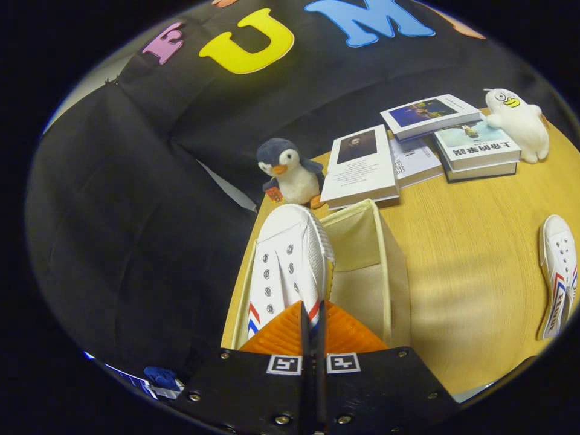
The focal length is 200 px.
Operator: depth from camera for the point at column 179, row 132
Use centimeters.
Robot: approximately 77.3 cm
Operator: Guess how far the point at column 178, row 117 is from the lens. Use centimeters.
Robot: approximately 69.8 cm
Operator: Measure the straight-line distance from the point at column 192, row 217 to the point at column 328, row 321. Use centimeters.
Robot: approximately 89.7 cm
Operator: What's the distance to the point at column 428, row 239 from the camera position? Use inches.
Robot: approximately 11.0 in
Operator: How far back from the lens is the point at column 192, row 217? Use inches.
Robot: approximately 33.7 in
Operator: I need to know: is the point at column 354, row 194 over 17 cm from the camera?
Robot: yes
